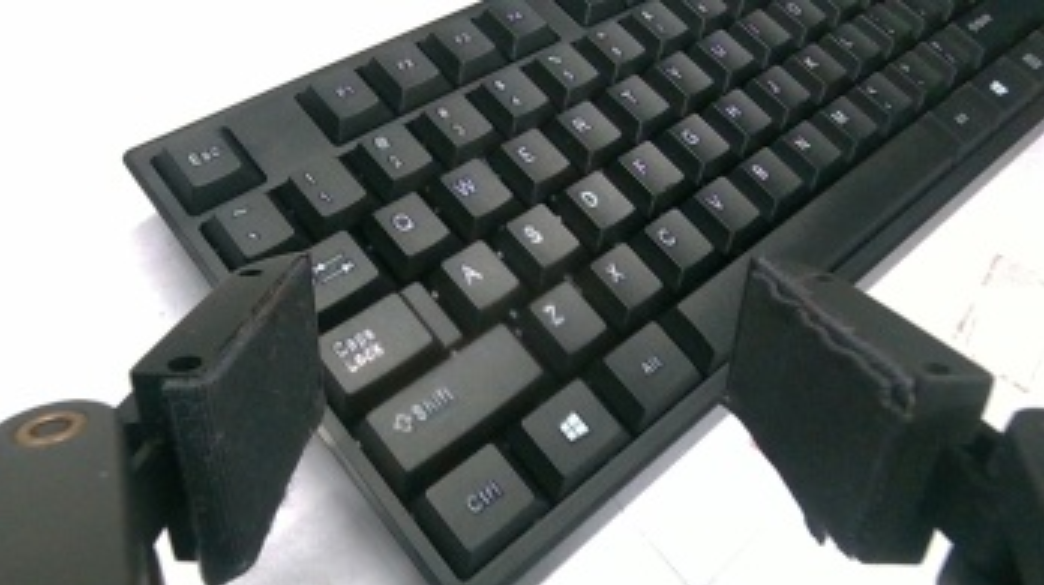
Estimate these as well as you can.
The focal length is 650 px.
**Question:** Would you say the Ctrl key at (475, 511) is narrower than 5 centimetres? True or false?
**Answer:** true

**Question:** The keyboard at (532, 172) is the goal: which vertical direction on screen gets the Ctrl key there?
**Answer:** up

